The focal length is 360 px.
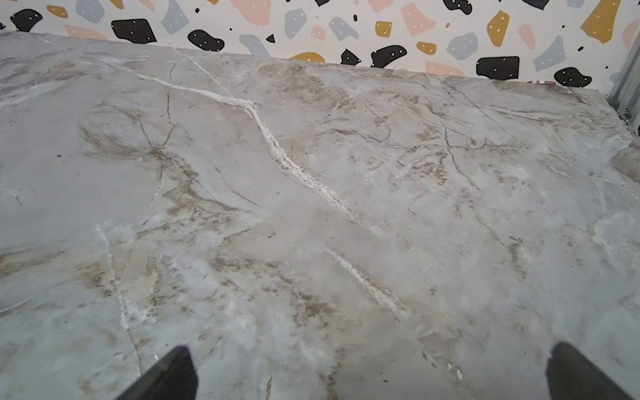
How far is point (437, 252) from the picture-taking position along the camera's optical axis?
0.25 meters

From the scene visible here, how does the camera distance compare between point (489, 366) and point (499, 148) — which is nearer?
point (489, 366)

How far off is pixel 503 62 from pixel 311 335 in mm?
405

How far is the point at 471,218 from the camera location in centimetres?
26.6

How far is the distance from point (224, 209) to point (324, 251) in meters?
0.08

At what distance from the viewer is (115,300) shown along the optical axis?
0.24 m

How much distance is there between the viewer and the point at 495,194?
283mm

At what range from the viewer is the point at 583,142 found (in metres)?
0.33

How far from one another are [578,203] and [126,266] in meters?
0.34

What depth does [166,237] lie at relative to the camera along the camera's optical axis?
267 millimetres

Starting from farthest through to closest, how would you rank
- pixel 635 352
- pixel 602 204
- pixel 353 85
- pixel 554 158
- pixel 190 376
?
pixel 353 85
pixel 554 158
pixel 602 204
pixel 635 352
pixel 190 376

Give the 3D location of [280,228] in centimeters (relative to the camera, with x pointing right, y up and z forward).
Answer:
(-2.6, -1.7, 26.8)

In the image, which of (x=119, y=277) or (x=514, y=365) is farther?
(x=119, y=277)

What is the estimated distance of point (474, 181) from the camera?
0.29 metres

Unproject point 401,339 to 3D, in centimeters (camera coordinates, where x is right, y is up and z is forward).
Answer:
(4.7, -7.3, 20.8)

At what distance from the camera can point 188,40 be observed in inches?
20.16

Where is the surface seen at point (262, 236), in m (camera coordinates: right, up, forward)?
(-0.038, -0.022, 0.264)

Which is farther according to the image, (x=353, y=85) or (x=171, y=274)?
(x=353, y=85)

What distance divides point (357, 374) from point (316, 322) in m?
0.04

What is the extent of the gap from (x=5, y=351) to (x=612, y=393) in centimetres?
26.7

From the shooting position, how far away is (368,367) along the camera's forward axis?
199mm

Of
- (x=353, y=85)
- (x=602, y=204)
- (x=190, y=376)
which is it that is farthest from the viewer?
(x=353, y=85)

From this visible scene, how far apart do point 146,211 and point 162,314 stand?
86 millimetres
